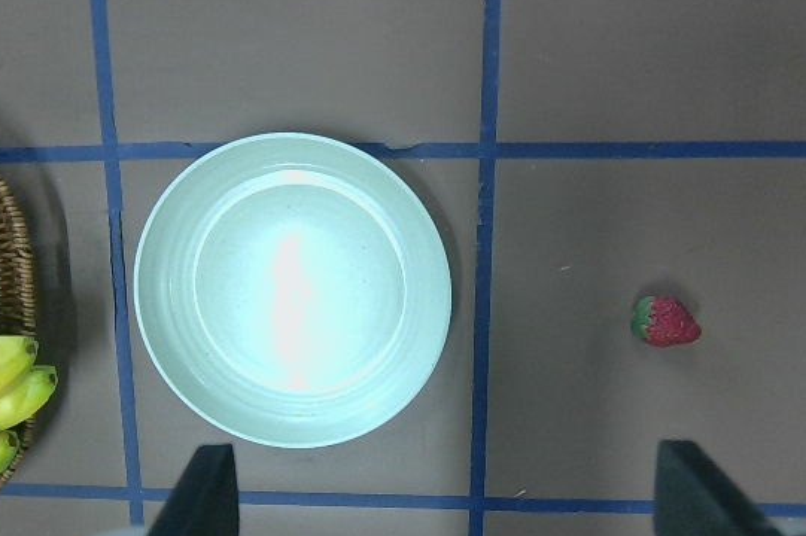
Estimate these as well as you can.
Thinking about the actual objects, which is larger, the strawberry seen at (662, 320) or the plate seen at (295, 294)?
plate
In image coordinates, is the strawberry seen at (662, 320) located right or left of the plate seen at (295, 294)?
right
